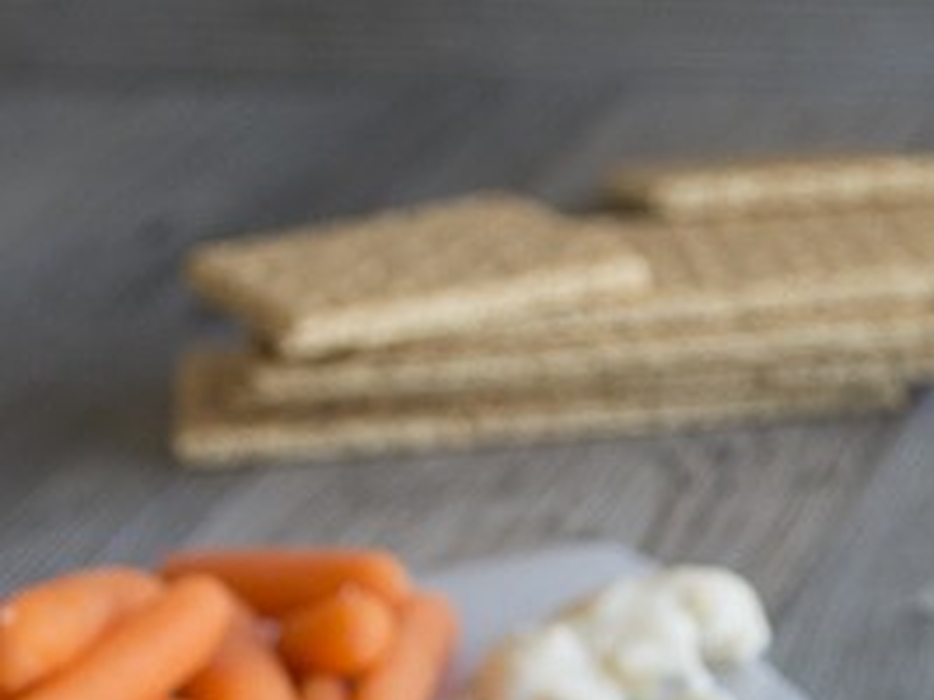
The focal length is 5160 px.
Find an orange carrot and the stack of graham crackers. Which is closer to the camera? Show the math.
Orange carrot: at (295, 575), depth ≈ 74.6 cm
Stack of graham crackers: at (603, 306), depth ≈ 84.3 cm
Comparison: 74.6 < 84.3
Answer: orange carrot
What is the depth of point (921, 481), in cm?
82.6
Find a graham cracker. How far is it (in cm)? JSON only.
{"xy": [781, 271], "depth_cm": 85.5}
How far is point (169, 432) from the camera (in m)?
0.856
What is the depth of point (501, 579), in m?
0.783
